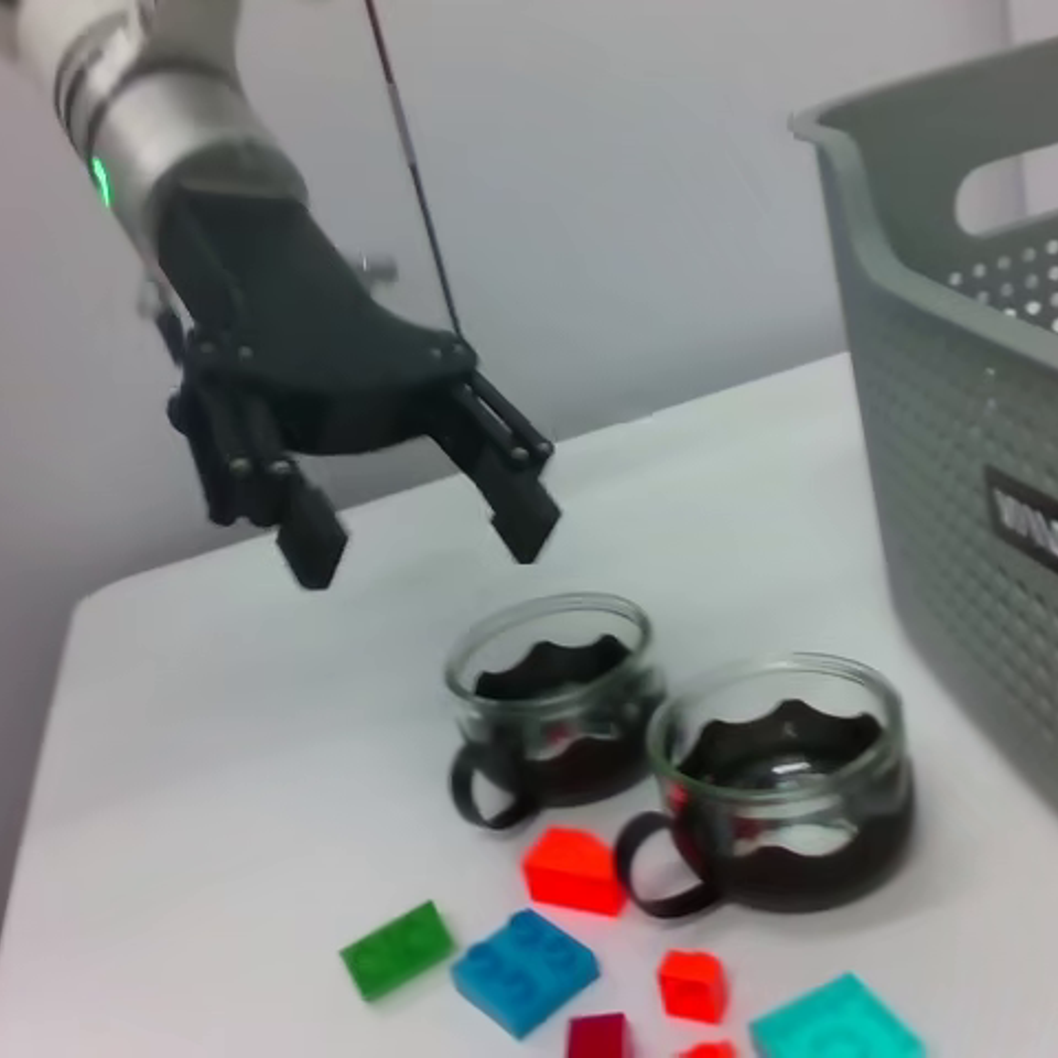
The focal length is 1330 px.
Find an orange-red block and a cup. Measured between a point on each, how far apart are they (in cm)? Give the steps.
Orange-red block: at (567, 869), depth ≈ 41.9 cm
Cup: at (779, 759), depth ≈ 43.3 cm
Difference in the image plane ≈ 7.6 cm
Depth difference = 43.3 − 41.9 = 1.4 cm
Total distance = √(difference in the image plane² + depth difference²) = √(7.6² + 1.4²) = 7.7 cm
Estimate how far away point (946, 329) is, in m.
0.357
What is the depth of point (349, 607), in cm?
66.7
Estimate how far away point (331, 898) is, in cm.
45.9
